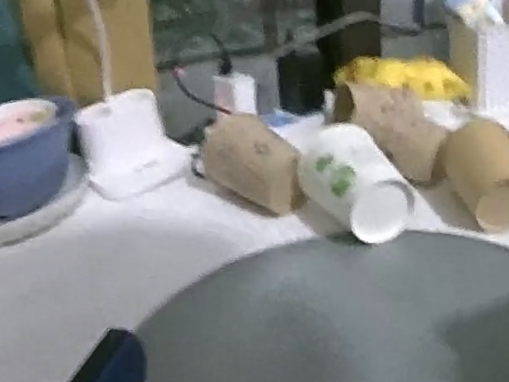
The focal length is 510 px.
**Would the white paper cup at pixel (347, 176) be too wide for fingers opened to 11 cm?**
no

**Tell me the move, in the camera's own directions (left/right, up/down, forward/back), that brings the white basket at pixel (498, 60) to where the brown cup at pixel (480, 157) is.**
8.7 cm to the left, then 13.5 cm down, then 19.0 cm back

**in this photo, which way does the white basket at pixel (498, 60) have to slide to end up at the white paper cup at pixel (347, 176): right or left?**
left

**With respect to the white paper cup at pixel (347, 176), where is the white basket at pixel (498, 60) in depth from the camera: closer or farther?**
farther

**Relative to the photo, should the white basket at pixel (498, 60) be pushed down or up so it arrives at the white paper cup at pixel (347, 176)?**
down

